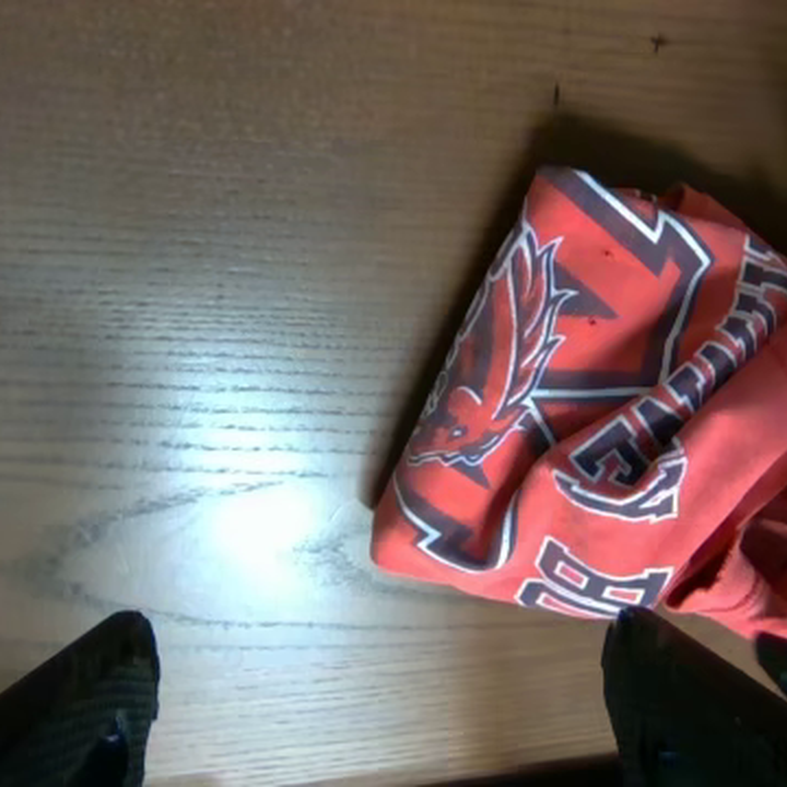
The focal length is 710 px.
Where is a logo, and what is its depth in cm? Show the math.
Location: (477, 407)
Endpoints: (452, 464), (552, 241)
Size in the image = √((552 − 452)² + (464 − 241)²) = 244 px
Actual size ≈ 8.1 cm
Distance = focal length × actual size / size in the image = 710 × 8.1 / 244 = 23.6 cm
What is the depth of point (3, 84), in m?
0.20
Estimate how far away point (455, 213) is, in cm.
24.3
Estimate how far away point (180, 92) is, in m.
0.21
